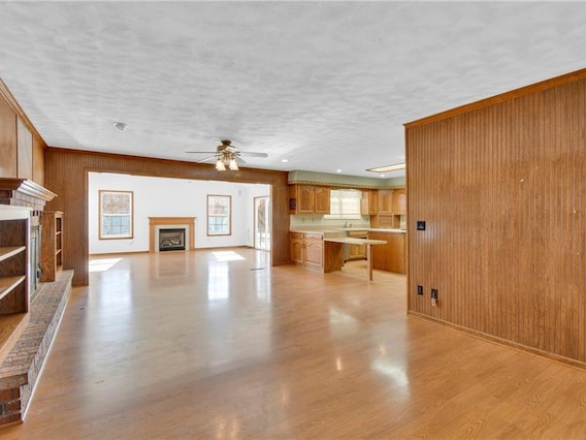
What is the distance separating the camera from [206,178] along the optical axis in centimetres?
666

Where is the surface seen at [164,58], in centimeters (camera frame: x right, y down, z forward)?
(-95, -119, 224)

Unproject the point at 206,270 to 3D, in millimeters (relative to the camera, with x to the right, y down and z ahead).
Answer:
(-2030, 1177, 7163)

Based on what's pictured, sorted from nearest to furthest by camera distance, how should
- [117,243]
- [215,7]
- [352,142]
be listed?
[215,7] < [352,142] < [117,243]

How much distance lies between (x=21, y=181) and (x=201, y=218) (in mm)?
8486

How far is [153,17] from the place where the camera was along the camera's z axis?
176 centimetres

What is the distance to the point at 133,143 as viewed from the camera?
478 centimetres

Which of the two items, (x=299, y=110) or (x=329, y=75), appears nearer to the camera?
(x=329, y=75)

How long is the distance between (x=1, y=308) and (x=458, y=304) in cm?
450

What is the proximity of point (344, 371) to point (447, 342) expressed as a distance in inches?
50.9

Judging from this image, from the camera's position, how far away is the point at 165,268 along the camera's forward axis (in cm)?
738

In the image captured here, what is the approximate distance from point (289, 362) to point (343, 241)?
4.02 meters

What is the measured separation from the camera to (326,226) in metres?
8.67

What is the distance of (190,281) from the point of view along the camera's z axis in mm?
5925

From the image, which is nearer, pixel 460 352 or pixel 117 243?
pixel 460 352

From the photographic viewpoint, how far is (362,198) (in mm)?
9398

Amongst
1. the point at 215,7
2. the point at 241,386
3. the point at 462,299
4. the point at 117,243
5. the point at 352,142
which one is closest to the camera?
the point at 215,7

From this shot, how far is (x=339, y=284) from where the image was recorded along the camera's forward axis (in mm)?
5706

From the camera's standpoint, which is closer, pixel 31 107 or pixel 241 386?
pixel 241 386

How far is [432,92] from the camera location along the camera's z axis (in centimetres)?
293

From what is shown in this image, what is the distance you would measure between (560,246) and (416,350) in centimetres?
156

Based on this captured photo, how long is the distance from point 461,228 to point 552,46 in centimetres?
181

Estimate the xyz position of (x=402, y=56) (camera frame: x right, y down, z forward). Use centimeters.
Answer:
(80, -119, 225)
